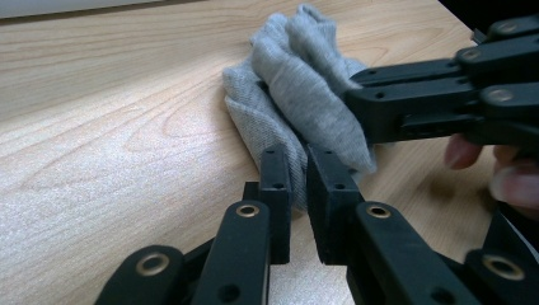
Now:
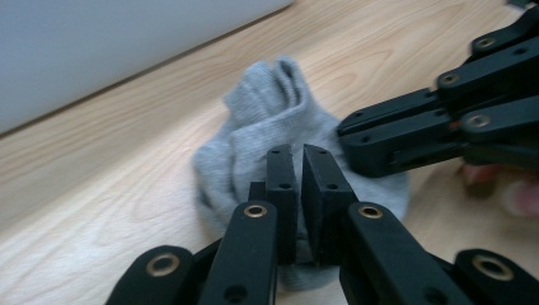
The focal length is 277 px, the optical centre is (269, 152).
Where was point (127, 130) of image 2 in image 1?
[155, 51]
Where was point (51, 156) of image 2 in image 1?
[75, 56]
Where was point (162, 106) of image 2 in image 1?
[189, 38]
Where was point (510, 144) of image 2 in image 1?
moved
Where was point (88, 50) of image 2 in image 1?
out of view
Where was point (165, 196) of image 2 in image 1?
[194, 120]
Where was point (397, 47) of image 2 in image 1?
[392, 48]
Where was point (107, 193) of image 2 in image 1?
[136, 105]
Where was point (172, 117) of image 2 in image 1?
[199, 51]
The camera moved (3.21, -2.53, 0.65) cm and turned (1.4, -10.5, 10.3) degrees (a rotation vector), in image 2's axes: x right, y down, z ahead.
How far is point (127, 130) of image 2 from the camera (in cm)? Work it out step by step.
Same point in image 1: (155, 51)
Lens distortion: small
With the camera's turn undone = (155, 51) rotated by (-1.4, 10.5, -10.3) degrees = (197, 80)
Shift in x = 197 - 127 = 70 px
Pixels from centre = 197 - 269 = -72 px
Depth = (focal length · move right - pixels from centre · move ahead) / shift = (277 · 3.21 - (-72) · 0.65) / 70 = (889.17 - (-46.8)) / 70 = 935.97 / 70 = 13.4 cm
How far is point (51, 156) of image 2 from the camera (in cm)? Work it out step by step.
Same point in image 1: (75, 56)
Lens distortion: small
With the camera's turn undone = (75, 56) rotated by (-1.4, 10.5, -10.3) degrees = (132, 101)
Shift in x = 132 - 51 = 81 px
Pixels from centre = 132 - 269 = -137 px
Depth = (focal length · move right - pixels from centre · move ahead) / shift = (277 · 3.21 - (-137) · 0.65) / 81 = (889.17 - (-89.05)) / 81 = 978.22 / 81 = 12.1 cm
